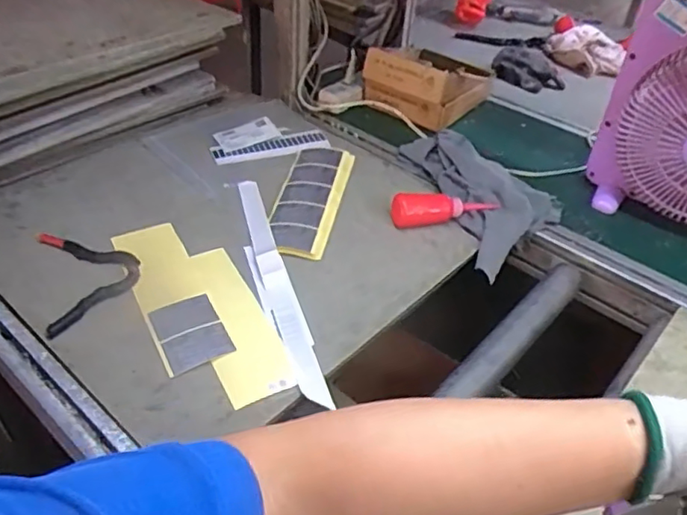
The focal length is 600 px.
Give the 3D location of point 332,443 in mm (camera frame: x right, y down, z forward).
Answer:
(-5, 93, 296)

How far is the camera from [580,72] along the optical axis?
1.318 m

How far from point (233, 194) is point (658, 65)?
62.4cm

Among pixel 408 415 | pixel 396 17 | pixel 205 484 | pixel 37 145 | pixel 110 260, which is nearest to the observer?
pixel 205 484

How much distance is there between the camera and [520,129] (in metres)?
1.134

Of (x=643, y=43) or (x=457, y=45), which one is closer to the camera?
(x=643, y=43)

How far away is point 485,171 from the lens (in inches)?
36.19

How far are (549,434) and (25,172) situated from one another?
0.887 m

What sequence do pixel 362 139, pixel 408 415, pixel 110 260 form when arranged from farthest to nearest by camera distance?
1. pixel 362 139
2. pixel 110 260
3. pixel 408 415

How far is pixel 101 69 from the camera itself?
0.886 m

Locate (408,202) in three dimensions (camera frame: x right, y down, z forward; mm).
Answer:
(92, -78, 849)

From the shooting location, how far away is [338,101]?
3.593 feet

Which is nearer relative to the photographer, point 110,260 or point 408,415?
point 408,415

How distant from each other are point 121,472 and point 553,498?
210mm

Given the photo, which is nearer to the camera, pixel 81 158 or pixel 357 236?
pixel 357 236

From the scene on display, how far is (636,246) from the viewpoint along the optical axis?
0.869m

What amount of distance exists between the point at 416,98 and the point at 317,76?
21.7 centimetres

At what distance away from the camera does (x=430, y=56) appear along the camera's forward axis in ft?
3.859

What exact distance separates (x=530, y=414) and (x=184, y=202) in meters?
0.678

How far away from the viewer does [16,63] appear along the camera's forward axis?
821mm

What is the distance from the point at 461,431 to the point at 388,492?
1.84 inches

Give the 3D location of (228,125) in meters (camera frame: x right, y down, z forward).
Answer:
(-0.200, -0.230, 1.034)

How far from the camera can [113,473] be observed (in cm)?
27.3
